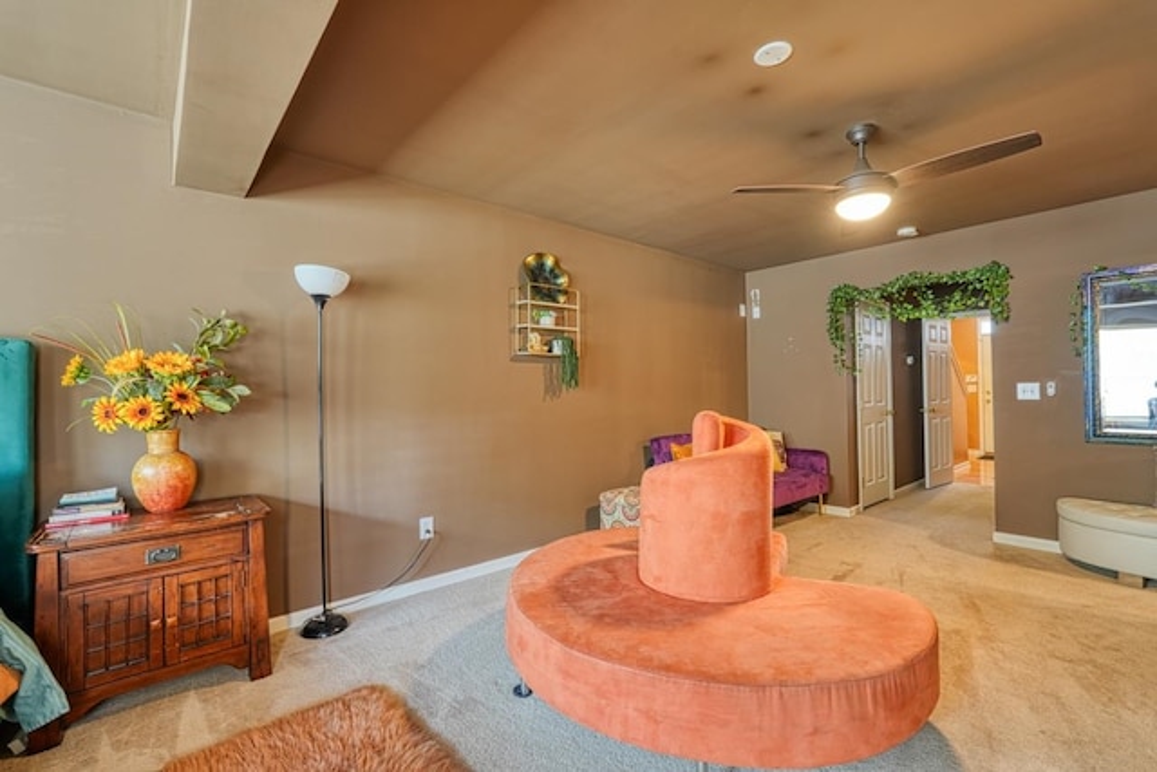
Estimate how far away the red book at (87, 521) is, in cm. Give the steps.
Opposite edges: (45, 524), (129, 516)
Physical size ≈ 33.4 cm
Size in the image = √((129 - 45)² + (524 - 516)²) = 84 px
Focal length ≈ 520 px
Distance from the camera = focal length · physical size / size in the image = 520 · 33.4 / 84 = 206.8 cm
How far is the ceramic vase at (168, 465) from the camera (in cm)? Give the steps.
Opposite edges: (163, 429), (163, 513)
Physical size ≈ 36.1 cm
Size in the image = 513 - 429 = 84 px
Distance from the camera = focal length · physical size / size in the image = 520 · 36.1 / 84 = 223.5 cm
